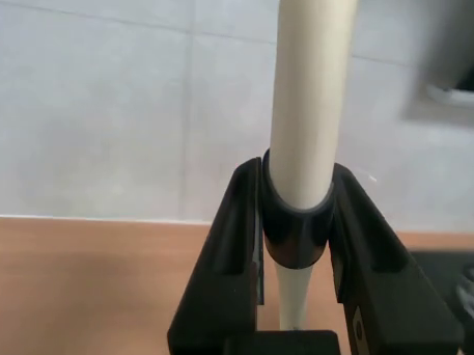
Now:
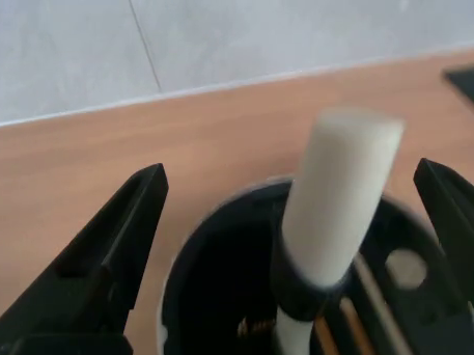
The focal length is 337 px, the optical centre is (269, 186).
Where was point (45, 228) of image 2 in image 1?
[63, 331]
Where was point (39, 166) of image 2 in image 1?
[62, 265]
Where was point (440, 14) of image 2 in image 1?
[399, 197]
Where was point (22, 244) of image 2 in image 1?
[40, 343]
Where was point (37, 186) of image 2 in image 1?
[59, 285]
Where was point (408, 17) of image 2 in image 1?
[376, 195]
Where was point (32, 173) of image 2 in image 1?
[55, 271]
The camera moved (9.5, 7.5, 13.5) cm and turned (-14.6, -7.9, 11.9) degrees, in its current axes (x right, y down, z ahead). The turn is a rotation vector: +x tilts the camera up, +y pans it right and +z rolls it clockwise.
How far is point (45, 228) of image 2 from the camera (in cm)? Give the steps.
Match in image 1: (63, 331)
Lens distortion: small
Without the rotation = (63, 331) rotated by (14.6, 7.9, -11.9) degrees = (156, 261)
Shift in x = 156 - 45 = 111 px
Pixels from centre = 156 - 269 = -113 px
Depth = (focal length * move right - pixels from centre * move ahead) / shift = (337 * 9.5 - (-113) * 13.5) / 111 = (3201.5 - (-1525.5)) / 111 = 4727 / 111 = 42.6 cm
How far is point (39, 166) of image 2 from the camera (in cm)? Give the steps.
Match in image 1: (62, 265)
Lens distortion: small
Without the rotation = (62, 265) rotated by (14.6, 7.9, -11.9) degrees = (137, 208)
Shift in x = 137 - 39 = 98 px
Pixels from centre = 137 - 269 = -132 px
Depth = (focal length * move right - pixels from centre * move ahead) / shift = (337 * 9.5 - (-132) * 13.5) / 98 = (3201.5 - (-1782)) / 98 = 4983.5 / 98 = 50.9 cm
